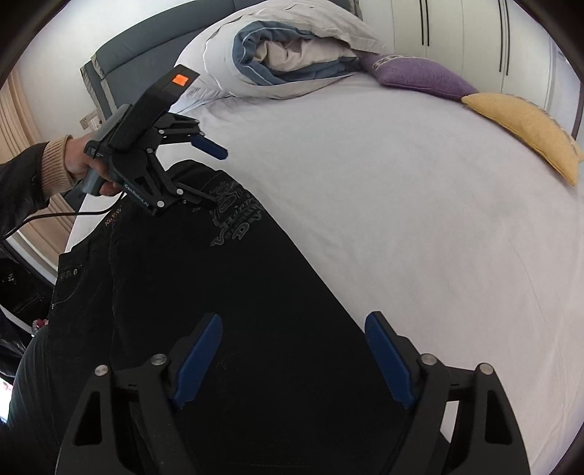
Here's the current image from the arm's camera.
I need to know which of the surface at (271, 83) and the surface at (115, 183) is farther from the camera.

surface at (271, 83)

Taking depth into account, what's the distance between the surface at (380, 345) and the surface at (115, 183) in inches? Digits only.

8.7

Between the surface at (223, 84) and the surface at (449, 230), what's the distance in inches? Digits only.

22.1

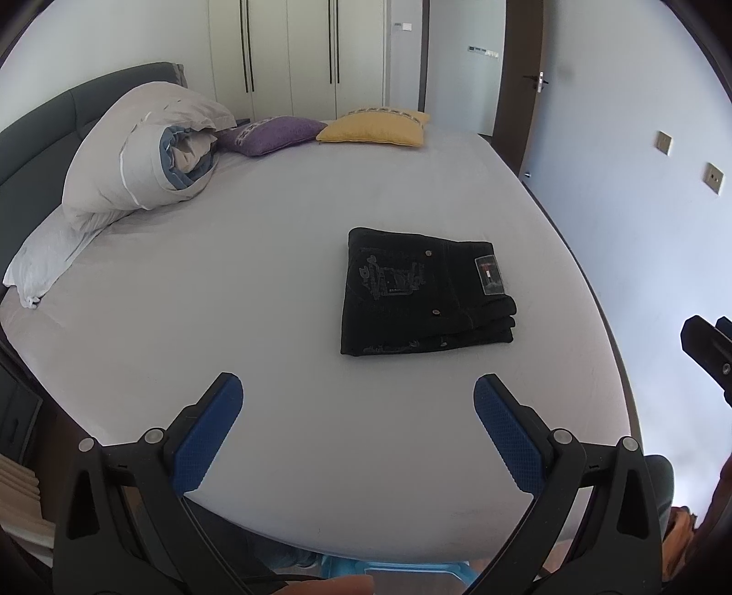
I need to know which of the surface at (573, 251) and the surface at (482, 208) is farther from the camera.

surface at (573, 251)

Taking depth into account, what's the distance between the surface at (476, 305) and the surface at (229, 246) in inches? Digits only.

18.7

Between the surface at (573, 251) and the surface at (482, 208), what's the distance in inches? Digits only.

52.6

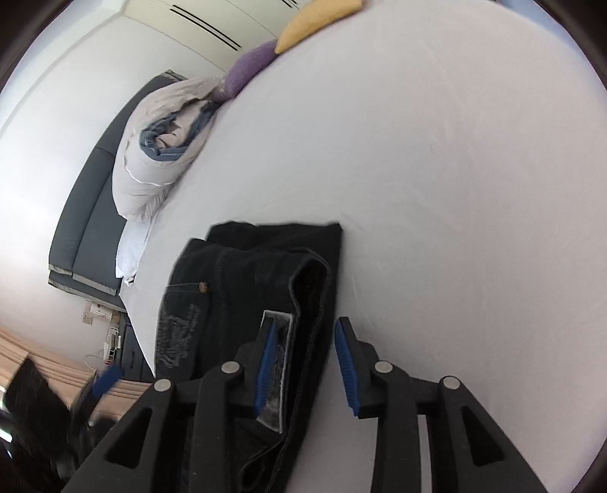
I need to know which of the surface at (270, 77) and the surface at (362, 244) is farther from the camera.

surface at (270, 77)

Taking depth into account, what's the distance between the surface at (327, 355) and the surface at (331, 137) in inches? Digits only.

8.0

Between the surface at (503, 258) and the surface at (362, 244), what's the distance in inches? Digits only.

3.4

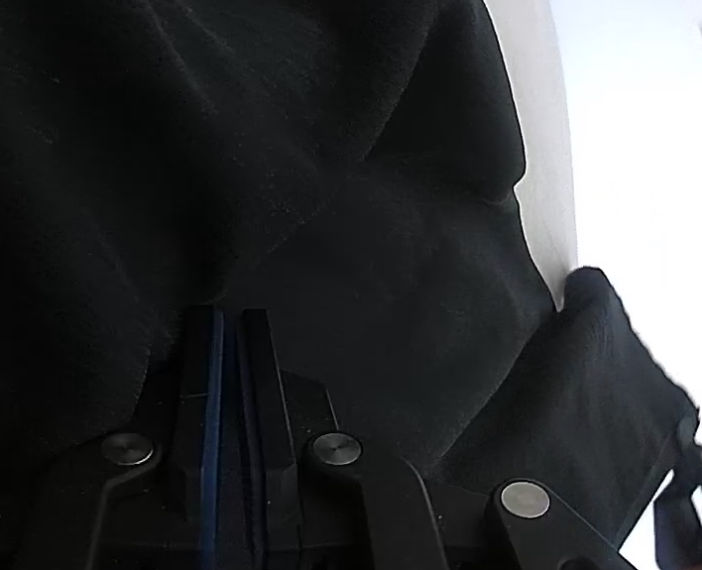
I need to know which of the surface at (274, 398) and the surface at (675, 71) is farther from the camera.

surface at (675, 71)

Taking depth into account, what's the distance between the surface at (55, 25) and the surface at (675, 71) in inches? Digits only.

58.6

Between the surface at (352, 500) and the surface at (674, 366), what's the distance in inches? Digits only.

52.0

